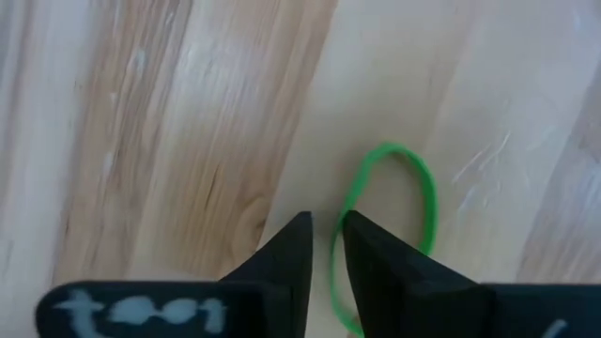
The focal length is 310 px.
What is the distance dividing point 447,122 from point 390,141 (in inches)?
0.75

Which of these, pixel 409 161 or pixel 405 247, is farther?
pixel 409 161

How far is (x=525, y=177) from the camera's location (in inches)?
3.94

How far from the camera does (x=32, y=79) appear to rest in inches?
3.82

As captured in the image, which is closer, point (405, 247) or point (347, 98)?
point (405, 247)

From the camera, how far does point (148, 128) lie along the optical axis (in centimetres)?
10.0

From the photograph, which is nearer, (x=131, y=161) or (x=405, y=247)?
(x=405, y=247)

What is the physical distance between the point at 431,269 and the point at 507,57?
72 mm

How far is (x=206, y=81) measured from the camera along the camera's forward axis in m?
0.096

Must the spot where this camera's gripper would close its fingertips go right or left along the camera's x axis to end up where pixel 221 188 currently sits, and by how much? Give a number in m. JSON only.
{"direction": "left", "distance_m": 0.038}

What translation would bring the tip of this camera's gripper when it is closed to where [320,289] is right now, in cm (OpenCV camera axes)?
(-0.4, 2.3, 0.0)

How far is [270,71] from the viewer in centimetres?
9.5

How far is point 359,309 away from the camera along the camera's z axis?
8.6 cm

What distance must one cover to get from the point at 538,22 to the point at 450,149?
0.148 feet

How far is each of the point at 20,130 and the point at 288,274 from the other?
105mm

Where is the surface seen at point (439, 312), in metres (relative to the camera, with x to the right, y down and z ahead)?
(0.021, 0.022, 0.047)

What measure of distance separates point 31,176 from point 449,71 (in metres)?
0.143

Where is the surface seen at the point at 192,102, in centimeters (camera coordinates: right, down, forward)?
(-3.6, -2.2, 9.8)

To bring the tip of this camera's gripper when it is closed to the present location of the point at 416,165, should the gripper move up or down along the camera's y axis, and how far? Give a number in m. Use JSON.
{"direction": "up", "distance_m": 0.021}

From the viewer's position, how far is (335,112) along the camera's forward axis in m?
0.097

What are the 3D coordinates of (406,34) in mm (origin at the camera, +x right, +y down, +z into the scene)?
(32, -42, 92)

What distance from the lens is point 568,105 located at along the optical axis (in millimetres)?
95

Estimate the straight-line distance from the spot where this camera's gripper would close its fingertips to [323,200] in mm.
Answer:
12

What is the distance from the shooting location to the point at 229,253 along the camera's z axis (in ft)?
0.353

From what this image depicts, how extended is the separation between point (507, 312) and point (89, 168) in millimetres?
119
